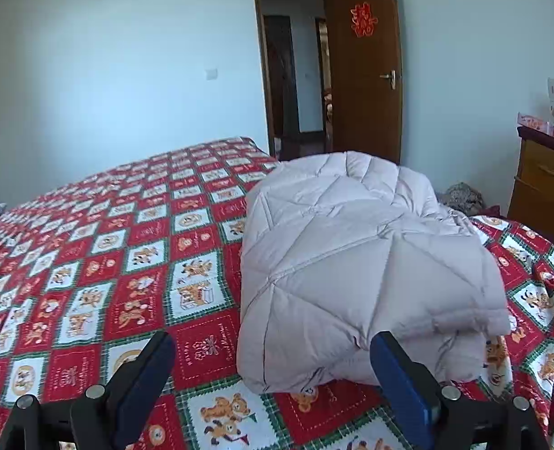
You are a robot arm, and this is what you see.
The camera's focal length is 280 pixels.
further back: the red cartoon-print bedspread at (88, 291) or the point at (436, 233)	red cartoon-print bedspread at (88, 291)
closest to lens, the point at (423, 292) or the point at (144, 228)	point at (423, 292)
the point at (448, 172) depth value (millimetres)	1729
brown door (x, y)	(366, 69)
